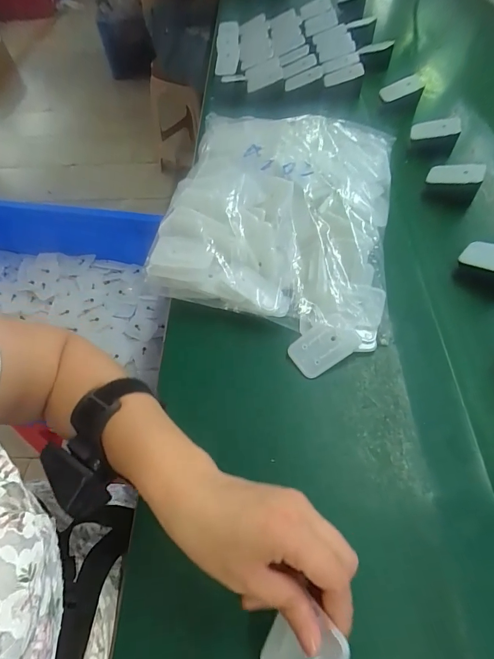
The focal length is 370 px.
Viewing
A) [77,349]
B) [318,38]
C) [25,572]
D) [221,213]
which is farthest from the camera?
[318,38]

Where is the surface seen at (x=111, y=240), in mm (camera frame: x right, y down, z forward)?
(-271, -178, 736)

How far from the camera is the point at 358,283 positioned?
0.387 m

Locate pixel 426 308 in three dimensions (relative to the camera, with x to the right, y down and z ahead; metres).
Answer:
(0.197, -0.024, 0.405)

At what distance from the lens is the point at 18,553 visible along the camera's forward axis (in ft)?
0.585

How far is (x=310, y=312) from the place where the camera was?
1.257 ft

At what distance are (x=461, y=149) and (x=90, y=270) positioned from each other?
68.1 centimetres

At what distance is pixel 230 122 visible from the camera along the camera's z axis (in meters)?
0.511

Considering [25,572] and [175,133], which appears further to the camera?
[175,133]

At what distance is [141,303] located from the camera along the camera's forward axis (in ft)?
2.400

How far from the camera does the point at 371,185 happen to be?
42.5cm

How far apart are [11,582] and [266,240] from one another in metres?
0.348

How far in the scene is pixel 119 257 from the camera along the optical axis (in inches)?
30.24

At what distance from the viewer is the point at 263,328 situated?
1.287 ft

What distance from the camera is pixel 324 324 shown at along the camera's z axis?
1.248 ft

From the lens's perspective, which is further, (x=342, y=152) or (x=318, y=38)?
(x=318, y=38)

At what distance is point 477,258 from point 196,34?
101.1 centimetres

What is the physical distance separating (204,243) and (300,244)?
0.353 ft

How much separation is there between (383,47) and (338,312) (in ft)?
1.855

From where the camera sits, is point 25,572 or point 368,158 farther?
point 368,158

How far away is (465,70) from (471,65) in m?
0.023

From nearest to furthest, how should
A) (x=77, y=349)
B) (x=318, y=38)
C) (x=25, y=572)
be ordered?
(x=25, y=572), (x=77, y=349), (x=318, y=38)

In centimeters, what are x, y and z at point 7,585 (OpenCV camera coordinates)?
(-11.1, 11.9, 17.1)
